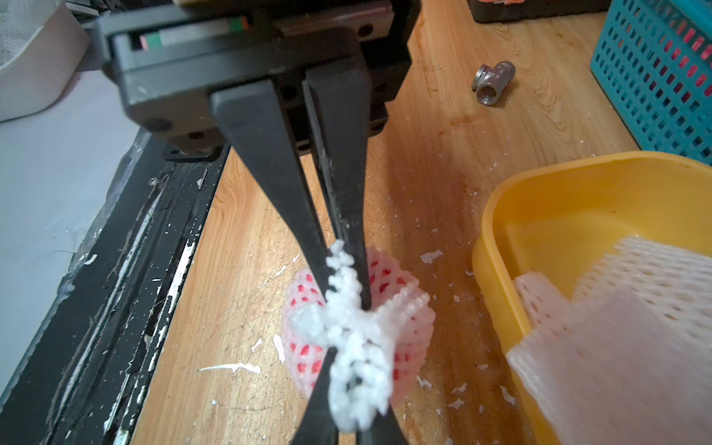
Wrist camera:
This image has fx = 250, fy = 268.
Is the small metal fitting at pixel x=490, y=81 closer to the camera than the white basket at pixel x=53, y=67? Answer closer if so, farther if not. Closer
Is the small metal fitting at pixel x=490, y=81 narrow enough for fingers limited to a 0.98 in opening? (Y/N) N
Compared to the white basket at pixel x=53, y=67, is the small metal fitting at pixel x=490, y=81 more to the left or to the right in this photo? Right
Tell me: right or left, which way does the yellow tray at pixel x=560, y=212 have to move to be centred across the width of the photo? Left
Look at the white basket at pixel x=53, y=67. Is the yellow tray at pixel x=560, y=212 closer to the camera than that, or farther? Closer
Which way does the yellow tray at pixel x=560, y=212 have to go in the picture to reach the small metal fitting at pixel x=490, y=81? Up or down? Up
